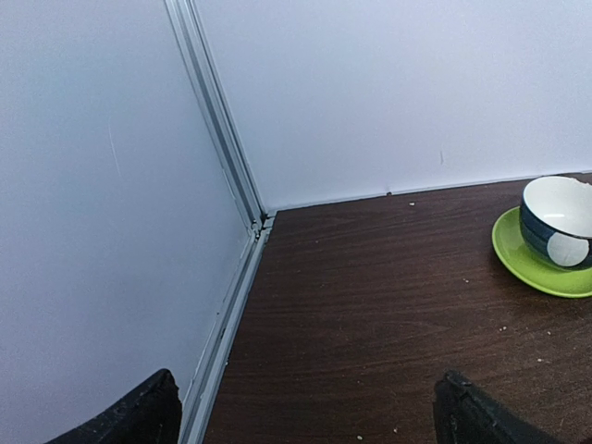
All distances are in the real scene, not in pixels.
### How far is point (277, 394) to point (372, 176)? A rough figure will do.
34 cm

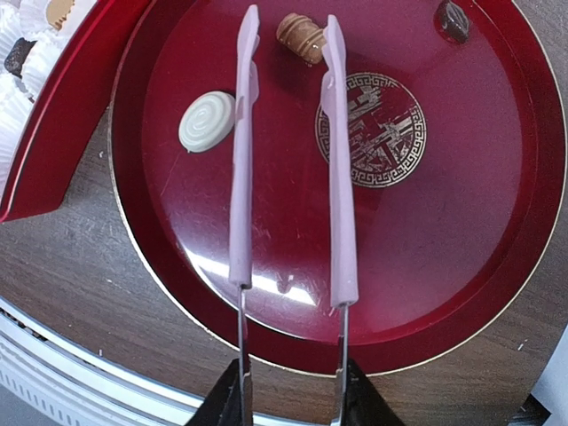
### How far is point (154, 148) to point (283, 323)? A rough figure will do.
13 cm

